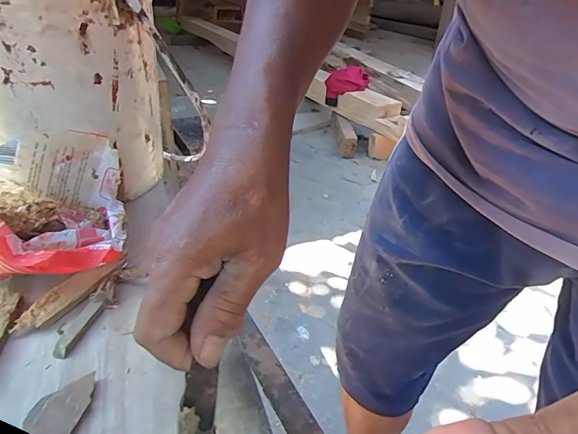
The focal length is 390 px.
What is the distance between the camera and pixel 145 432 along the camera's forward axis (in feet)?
0.682

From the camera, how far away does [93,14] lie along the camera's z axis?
29.7 cm

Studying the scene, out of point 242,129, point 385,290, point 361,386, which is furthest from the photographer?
point 361,386

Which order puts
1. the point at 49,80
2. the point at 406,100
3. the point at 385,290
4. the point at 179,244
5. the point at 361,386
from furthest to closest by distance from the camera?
the point at 406,100, the point at 361,386, the point at 385,290, the point at 49,80, the point at 179,244

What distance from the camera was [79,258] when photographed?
0.275 m

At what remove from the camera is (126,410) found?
217mm

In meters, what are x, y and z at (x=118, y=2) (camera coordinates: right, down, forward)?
(-0.138, -0.172, 0.304)

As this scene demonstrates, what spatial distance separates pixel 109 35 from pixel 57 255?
18.7 cm

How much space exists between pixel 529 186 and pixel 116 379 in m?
0.318

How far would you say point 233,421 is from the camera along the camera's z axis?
0.222 metres

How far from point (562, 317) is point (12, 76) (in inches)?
20.64

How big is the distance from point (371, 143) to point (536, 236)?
1744mm

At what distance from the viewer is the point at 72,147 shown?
12.93 inches

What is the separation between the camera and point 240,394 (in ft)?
0.782

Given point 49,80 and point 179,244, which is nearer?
point 179,244

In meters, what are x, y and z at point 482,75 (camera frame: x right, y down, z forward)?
(0.149, -0.110, 0.317)

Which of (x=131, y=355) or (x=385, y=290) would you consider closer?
(x=131, y=355)

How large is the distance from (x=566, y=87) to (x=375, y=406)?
0.492 metres

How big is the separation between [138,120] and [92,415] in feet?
0.871

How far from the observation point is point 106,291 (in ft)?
0.910

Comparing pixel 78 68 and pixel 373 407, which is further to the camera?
pixel 373 407

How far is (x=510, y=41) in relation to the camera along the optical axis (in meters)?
0.258

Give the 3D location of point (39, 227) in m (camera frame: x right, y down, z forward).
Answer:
(-0.204, 0.009, 0.304)
